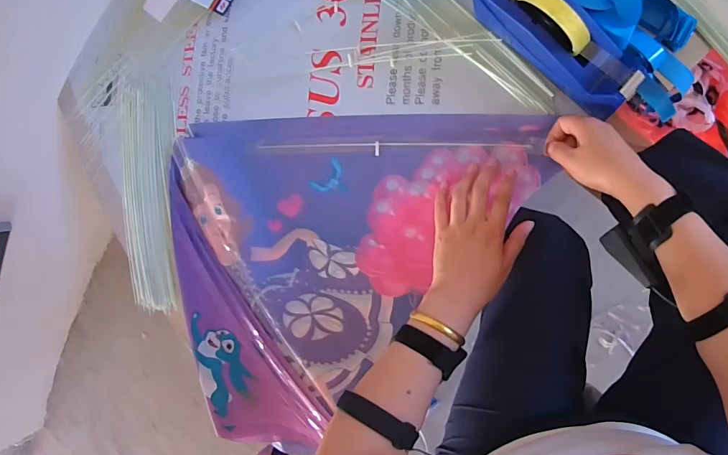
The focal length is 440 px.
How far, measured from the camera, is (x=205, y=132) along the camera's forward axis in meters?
0.624

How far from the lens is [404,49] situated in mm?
518

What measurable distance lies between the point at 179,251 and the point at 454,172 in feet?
1.442

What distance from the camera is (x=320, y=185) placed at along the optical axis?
0.573 metres

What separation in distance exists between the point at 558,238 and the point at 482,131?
156mm

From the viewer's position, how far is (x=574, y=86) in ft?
1.341

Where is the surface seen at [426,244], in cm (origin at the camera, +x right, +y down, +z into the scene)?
(7.6, 2.0, 53.7)

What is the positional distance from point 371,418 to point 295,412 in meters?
0.291

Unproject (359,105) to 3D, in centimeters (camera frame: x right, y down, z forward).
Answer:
(-1.0, -15.2, 54.5)

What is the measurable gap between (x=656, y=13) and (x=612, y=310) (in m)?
0.707

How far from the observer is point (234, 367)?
2.134 feet

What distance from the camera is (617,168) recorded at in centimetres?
34.1

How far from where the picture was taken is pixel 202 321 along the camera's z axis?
0.653 meters

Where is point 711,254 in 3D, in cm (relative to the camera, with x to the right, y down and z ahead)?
(26.6, 2.8, 26.6)

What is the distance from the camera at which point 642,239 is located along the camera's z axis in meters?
0.329

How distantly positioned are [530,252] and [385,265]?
0.605ft

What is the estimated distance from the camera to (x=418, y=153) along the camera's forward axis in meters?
0.526

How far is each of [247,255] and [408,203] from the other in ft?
0.789
